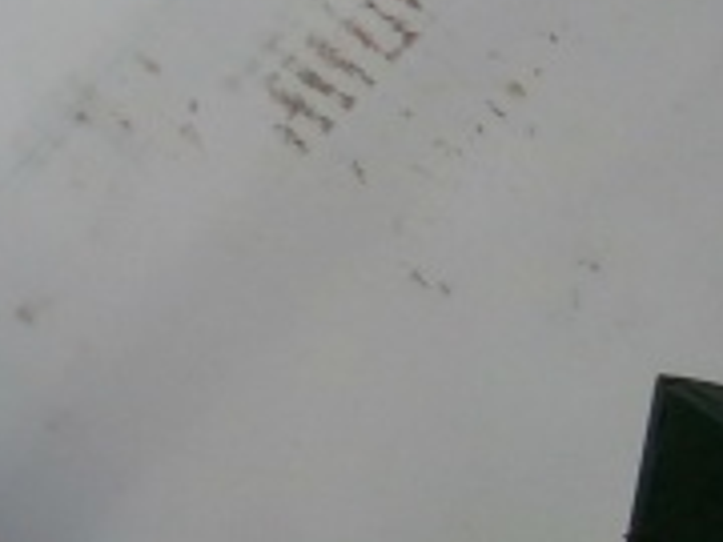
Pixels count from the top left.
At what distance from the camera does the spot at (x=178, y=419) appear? 307 mm.
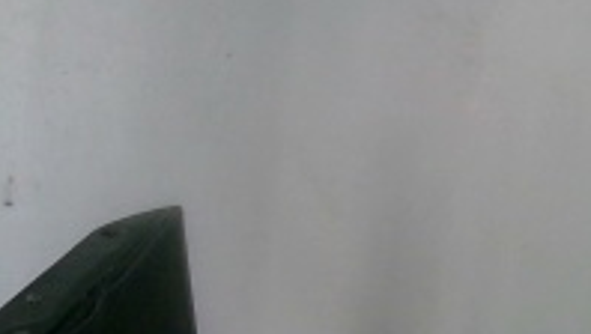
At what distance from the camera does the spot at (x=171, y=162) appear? 219 mm.
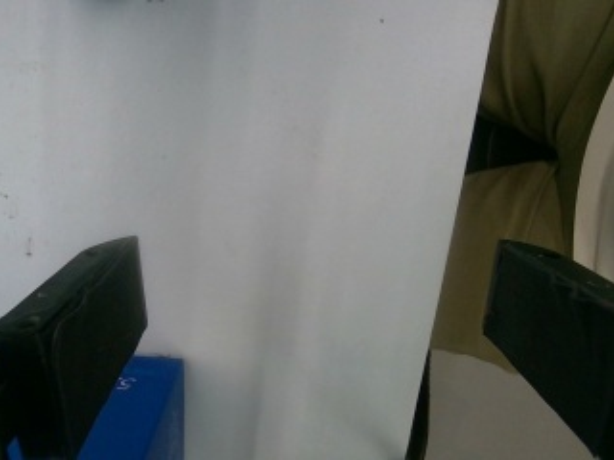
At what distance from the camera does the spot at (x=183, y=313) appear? 220 mm.
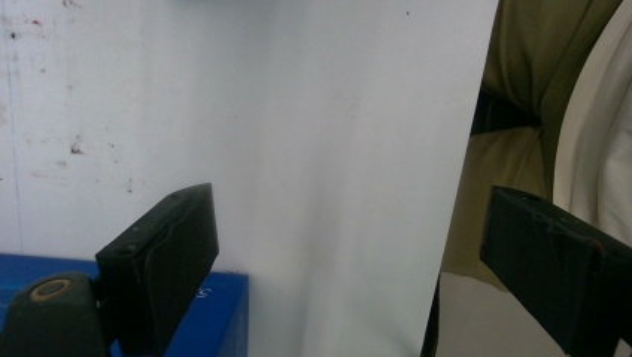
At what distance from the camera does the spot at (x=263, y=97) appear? 205 mm.
